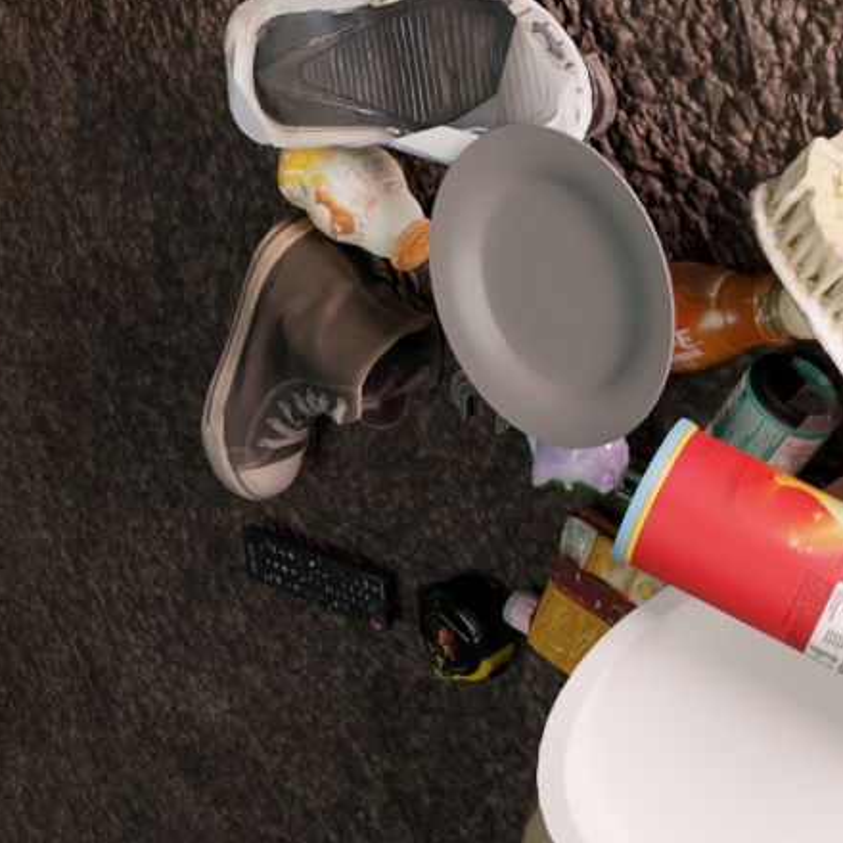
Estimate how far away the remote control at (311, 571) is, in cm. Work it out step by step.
Opposite edges: (243, 542), (399, 607)
Physical size across the line of sight ≈ 12.4 cm
Size in pixels = √((399 - 243)² + (607 - 542)²) = 169 px
Focal length ≈ 1760 px
Depth = focal length · physical size / size in pixels = 1760 · 12.4 / 169 = 129.1 cm
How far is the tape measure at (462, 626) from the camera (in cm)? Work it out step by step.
Opposite edges: (469, 571), (469, 682)
Physical size across the line of sight ≈ 7.4 cm
Size in pixels = 682 - 571 = 111 px
Depth = focal length · physical size / size in pixels = 1760 · 7.4 / 111 = 117.3 cm
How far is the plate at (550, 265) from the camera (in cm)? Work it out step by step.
Opposite edges: (554, 130), (556, 445)
Physical size across the line of sight ≈ 17.0 cm
Size in pixels = √((556 - 554)² + (445 - 130)²) = 315 px
Depth = focal length · physical size / size in pixels = 1760 · 17.0 / 315 = 95.0 cm
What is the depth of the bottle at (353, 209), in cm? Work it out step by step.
Opposite edges: (279, 157), (429, 228)
Physical size across the line of sight ≈ 10.2 cm
Size in pixels = √((429 - 279)² + (228 - 157)²) = 166 px
Depth = focal length · physical size / size in pixels = 1760 · 10.2 / 166 = 108.1 cm
